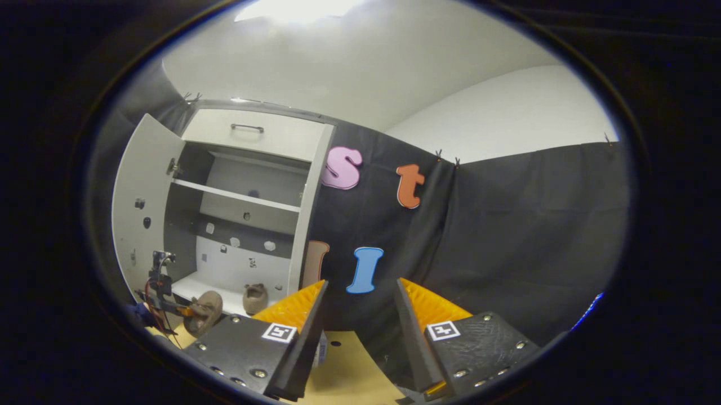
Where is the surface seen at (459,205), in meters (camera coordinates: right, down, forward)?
(0.532, -0.010, 0.880)

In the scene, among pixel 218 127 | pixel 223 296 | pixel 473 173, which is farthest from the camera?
pixel 473 173

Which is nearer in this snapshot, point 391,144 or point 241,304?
point 241,304

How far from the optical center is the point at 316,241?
30.25 inches

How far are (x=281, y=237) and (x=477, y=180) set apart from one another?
3.365 ft

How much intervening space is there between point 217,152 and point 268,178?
0.280m

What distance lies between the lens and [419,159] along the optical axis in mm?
991

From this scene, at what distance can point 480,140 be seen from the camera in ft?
3.351

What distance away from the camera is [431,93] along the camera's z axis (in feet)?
5.118

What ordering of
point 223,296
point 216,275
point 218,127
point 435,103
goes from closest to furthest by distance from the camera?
point 218,127 < point 223,296 < point 216,275 < point 435,103

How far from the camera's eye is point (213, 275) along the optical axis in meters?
0.576

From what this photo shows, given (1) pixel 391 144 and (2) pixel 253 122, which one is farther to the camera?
(1) pixel 391 144

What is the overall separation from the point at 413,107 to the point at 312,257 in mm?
2197

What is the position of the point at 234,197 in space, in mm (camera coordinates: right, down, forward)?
(-353, -28, 419)

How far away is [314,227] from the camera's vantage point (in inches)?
30.35

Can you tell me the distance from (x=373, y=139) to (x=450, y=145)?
2.541ft

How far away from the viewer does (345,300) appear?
2.634 feet

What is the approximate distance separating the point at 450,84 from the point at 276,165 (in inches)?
74.57

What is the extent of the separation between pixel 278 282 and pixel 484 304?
0.893 metres

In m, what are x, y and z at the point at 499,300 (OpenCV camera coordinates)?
(0.547, 0.422, 0.467)

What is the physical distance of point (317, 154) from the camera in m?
0.492

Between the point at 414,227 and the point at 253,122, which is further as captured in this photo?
the point at 414,227

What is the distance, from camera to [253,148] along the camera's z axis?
1.420ft
